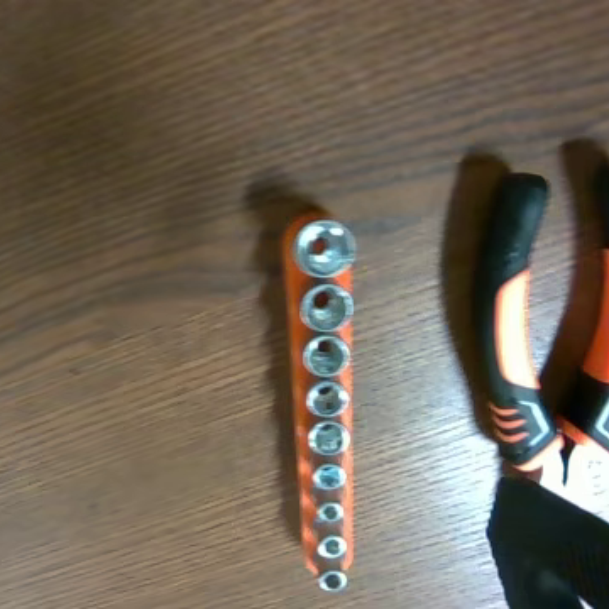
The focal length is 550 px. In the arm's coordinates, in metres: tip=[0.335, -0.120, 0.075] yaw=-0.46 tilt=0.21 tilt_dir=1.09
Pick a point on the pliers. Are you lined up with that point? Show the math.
Pliers: at (594, 415)
Going straight down, the gripper lands at: (226, 352)
Offset right in the image ≈ 0.112 m
Offset up in the image ≈ -0.014 m
Image right, in the arm's axes = (cos(yaw), sin(yaw)) = (cos(-0.46), sin(-0.46)) = (0.896, -0.444)
Image up, in the arm's axes = (-sin(yaw), cos(yaw)) = (0.444, 0.896)
Move = offset right × image right + offset up × image up = 0.112 × (0.896, -0.444) + (-0.014) × (0.444, 0.896) = (0.094, -0.062) m
Goal = tip + move = (0.335, -0.120) + (0.094, -0.062) = (0.429, -0.182) m
Distance to move = √(0.094² + (-0.062)²) = 0.113 m
Lined up (within 0.02 m)? 0.113 ≥ 0.02, so no
